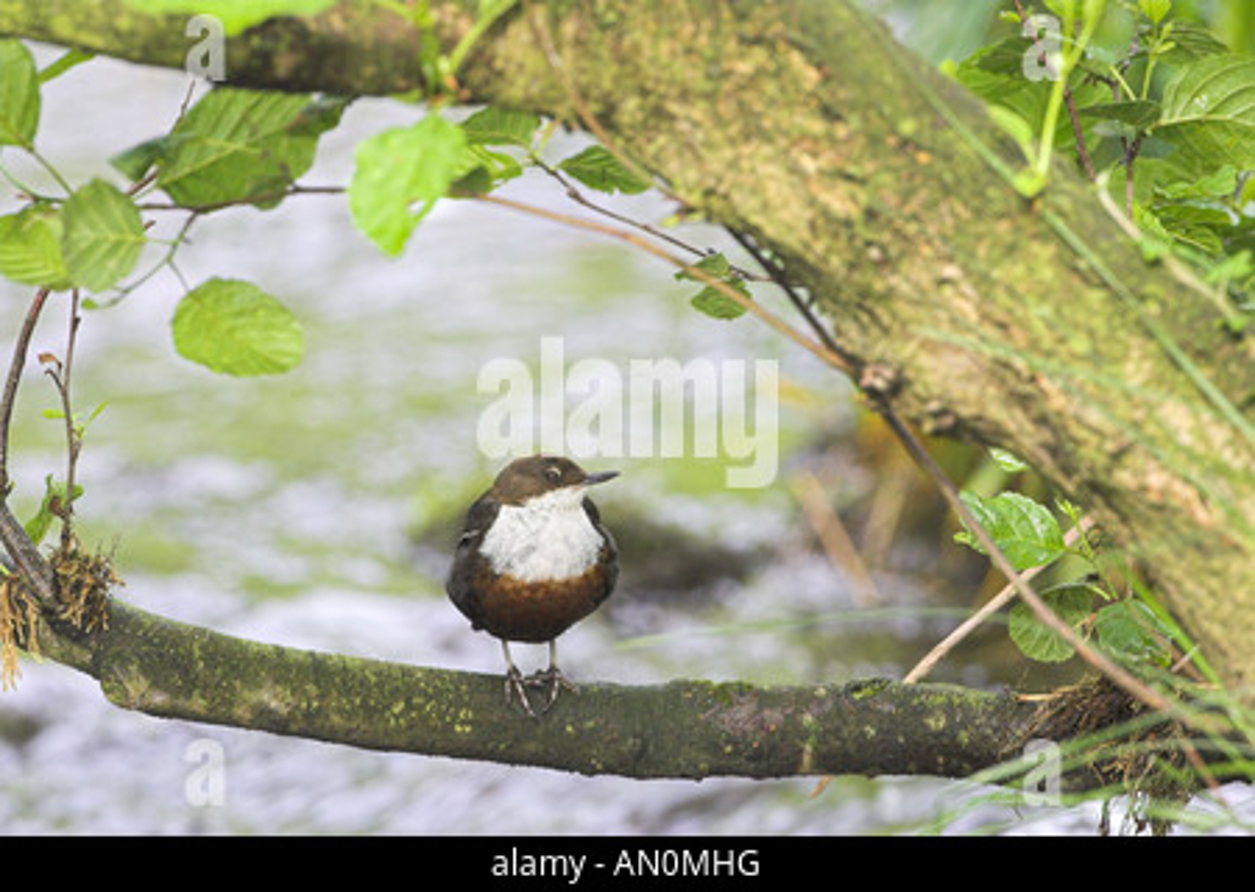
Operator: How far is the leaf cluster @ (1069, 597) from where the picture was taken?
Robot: 126.3 cm
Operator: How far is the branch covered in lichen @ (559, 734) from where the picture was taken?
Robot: 128.5 cm
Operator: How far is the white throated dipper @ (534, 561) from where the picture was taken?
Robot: 151.7 cm
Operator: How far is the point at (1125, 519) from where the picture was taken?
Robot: 97.9 cm
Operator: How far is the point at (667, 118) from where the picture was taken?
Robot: 98.4 cm
